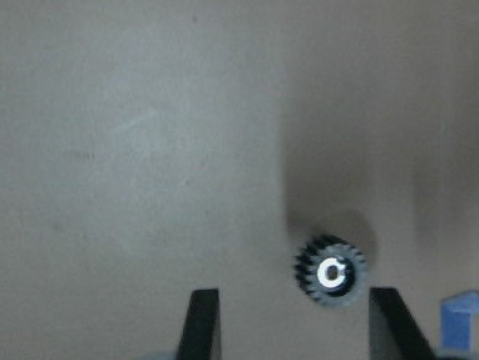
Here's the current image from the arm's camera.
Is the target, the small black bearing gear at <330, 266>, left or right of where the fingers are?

For the small black bearing gear at <330, 266>, it's right.

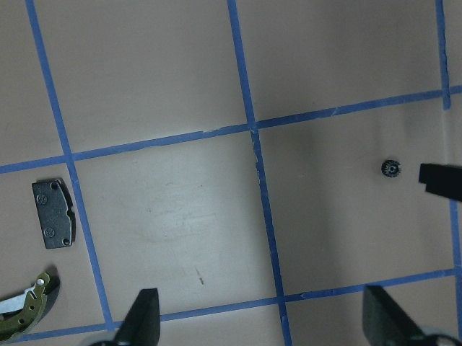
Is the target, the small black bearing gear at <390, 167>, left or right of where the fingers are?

For the small black bearing gear at <390, 167>, it's right.

